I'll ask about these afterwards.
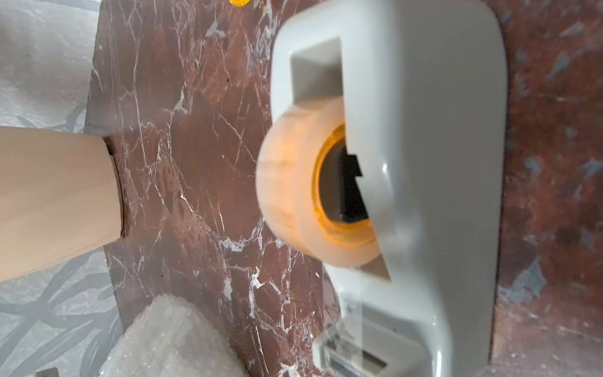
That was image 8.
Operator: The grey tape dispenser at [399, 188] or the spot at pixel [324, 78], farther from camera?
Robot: My answer is the spot at pixel [324, 78].
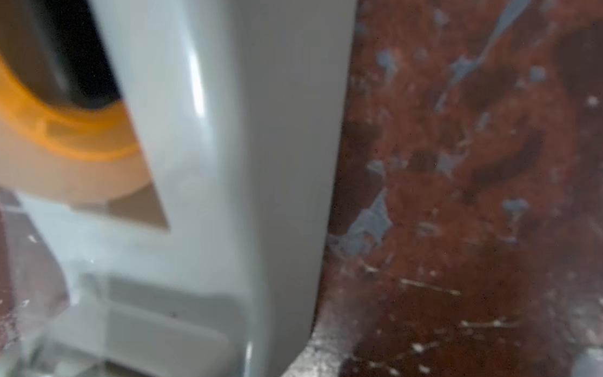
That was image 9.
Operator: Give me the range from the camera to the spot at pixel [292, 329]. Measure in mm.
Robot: Depth: 81 mm.
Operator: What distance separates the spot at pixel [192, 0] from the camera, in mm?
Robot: 41 mm or so.
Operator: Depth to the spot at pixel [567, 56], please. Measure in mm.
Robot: Approximately 65 mm.
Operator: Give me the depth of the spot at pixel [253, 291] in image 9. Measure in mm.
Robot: It's 65 mm away.
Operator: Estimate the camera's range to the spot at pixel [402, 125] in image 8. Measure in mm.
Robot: Around 84 mm.
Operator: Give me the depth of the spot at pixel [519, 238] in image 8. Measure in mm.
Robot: The camera is 107 mm from the spot at pixel [519, 238] in image 8.
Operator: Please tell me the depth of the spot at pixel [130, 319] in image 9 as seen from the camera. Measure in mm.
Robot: Somewhere near 75 mm.
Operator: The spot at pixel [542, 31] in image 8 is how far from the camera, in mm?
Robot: Depth: 96 mm.
